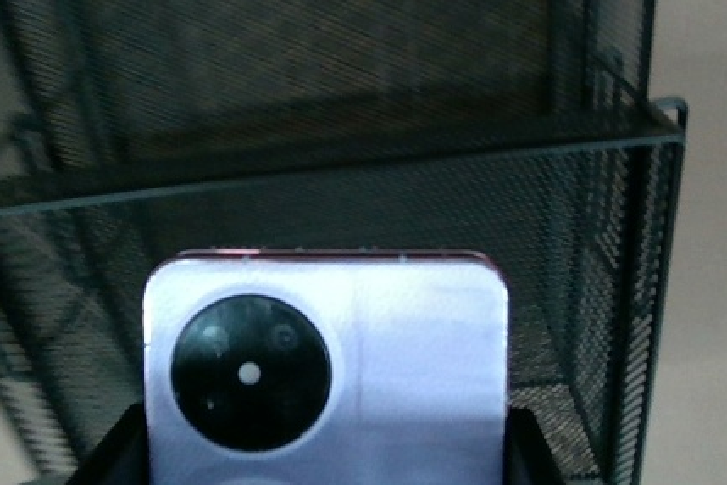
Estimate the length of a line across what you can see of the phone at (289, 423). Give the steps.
Physical size ≈ 7.4 cm
Endpoints: (148, 423), (504, 423)
Size in pixels = 504 - 148 = 356 px
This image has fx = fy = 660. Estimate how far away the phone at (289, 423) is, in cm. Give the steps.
Distance = focal length · physical size / size in pixels = 660 · 7.4 / 356 = 13.7 cm
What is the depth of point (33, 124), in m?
0.279
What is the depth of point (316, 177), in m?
0.201
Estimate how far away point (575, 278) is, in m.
0.341
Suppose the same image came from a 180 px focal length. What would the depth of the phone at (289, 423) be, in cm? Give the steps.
Distance = focal length · physical size / size in pixels = 180 · 7.4 / 356 = 3.7 cm
